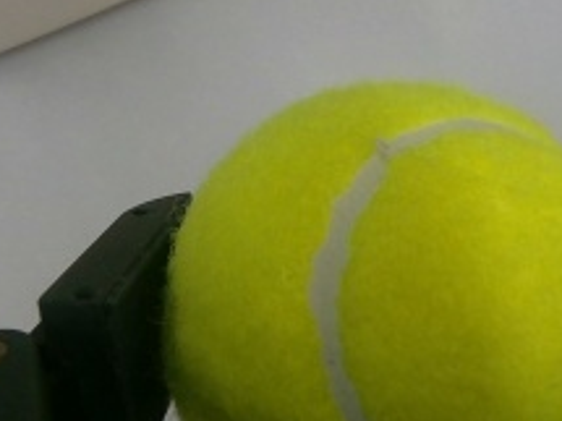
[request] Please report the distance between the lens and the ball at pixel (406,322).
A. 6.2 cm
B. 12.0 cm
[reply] A
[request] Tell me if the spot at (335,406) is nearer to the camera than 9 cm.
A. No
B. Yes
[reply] B
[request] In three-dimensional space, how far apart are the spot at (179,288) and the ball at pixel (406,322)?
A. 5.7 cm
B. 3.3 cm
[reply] B
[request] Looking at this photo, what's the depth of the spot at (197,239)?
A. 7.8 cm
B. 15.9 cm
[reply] A
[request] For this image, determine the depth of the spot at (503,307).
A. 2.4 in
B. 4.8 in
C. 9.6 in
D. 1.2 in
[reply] A
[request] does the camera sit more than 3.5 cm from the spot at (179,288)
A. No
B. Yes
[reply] B
